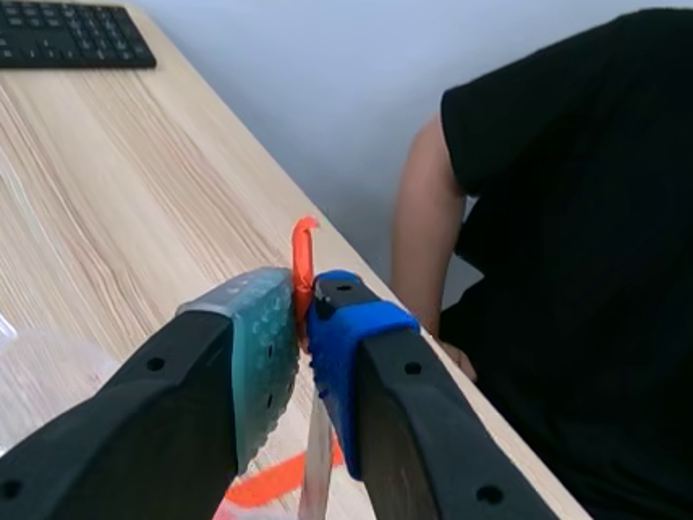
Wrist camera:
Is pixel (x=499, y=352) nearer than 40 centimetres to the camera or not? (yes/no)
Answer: no
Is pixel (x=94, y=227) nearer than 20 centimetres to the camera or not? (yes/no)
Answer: no
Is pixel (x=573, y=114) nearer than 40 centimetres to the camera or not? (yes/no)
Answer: no
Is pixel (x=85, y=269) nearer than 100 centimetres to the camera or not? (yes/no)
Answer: yes
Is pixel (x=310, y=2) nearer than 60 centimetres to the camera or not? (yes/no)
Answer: no
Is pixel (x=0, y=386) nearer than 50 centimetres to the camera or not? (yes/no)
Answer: yes
